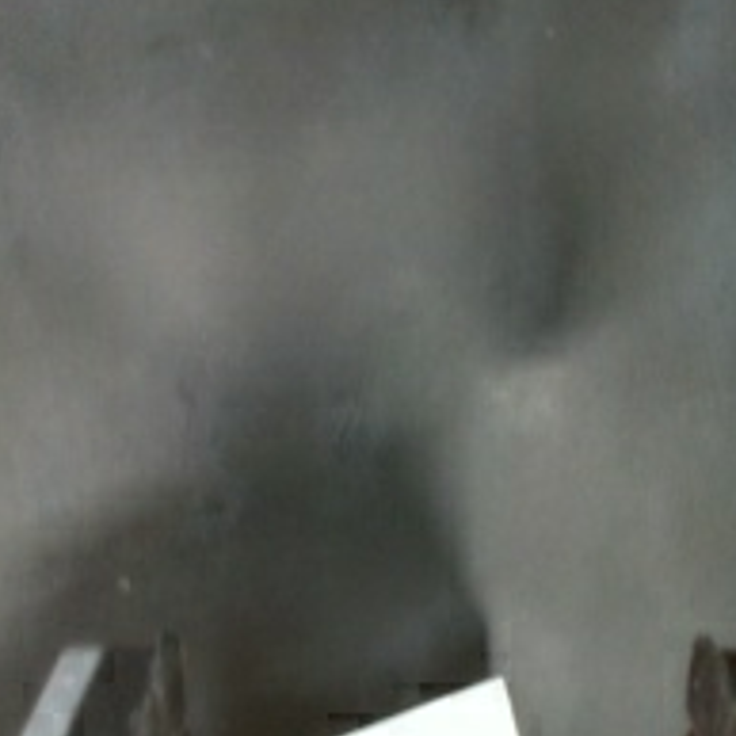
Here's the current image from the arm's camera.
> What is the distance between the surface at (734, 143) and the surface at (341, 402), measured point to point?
It's about 0.070 m.
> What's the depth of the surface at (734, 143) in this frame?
Estimated at 0.098 m.
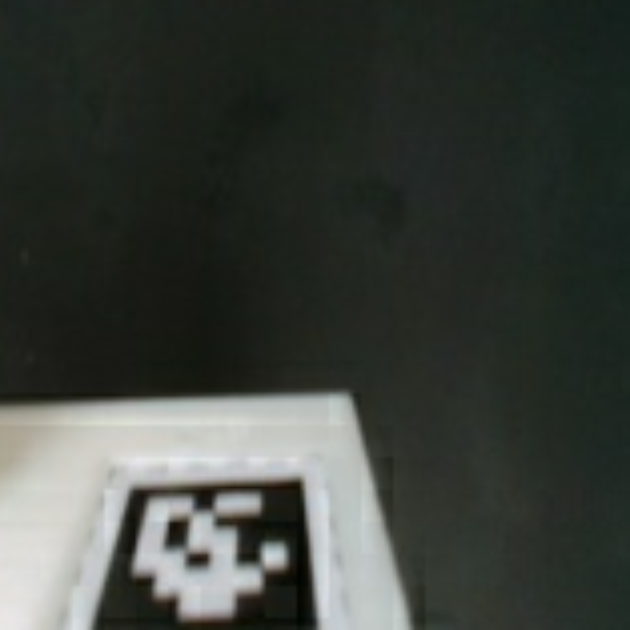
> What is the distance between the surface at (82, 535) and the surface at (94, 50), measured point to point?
It's about 0.058 m.
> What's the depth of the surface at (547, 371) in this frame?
Estimated at 0.146 m.
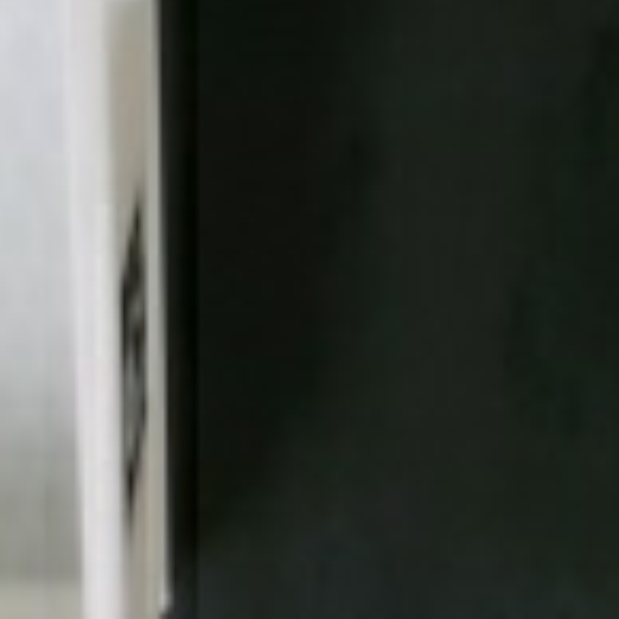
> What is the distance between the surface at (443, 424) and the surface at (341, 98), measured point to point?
It's about 0.038 m.
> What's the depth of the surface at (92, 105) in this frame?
Estimated at 0.108 m.
